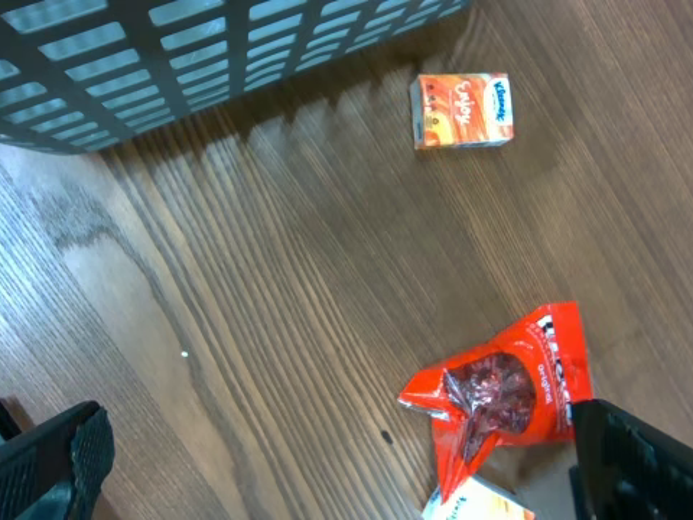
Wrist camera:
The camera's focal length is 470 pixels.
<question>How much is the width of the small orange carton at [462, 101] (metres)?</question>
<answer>0.054 metres</answer>
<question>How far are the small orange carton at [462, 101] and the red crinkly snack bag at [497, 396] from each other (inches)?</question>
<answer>8.6 inches</answer>
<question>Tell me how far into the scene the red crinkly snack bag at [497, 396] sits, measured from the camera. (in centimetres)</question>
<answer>33.7 centimetres</answer>
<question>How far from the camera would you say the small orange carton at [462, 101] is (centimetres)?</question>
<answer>35.1 centimetres</answer>
